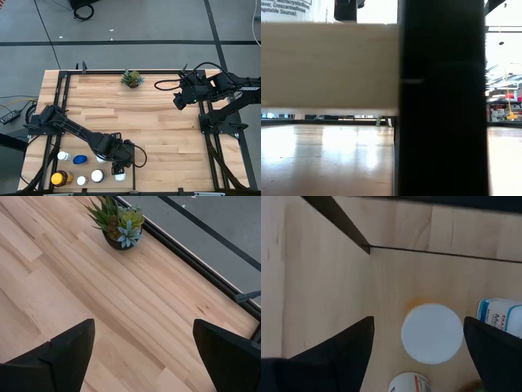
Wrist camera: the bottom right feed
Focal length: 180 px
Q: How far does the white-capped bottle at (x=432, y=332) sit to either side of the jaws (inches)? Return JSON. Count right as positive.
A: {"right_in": 0.4}
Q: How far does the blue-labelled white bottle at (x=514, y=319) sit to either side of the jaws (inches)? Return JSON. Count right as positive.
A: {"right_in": 2.9}
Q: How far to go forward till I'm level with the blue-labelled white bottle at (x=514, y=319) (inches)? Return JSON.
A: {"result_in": 0.9}
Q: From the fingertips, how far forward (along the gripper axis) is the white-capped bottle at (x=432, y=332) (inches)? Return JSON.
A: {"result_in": 0.6}
